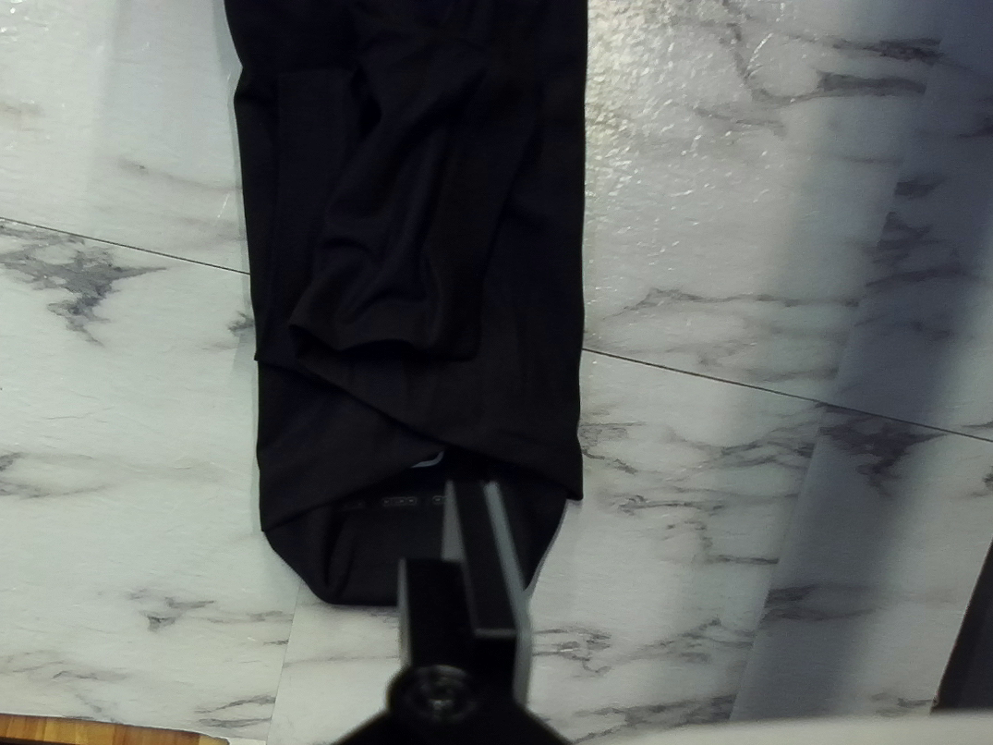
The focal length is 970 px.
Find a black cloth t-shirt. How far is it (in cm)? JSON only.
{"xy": [410, 96], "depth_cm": 48.0}
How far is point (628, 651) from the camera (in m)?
0.63
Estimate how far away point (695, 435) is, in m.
0.60
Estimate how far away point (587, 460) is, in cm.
59.3
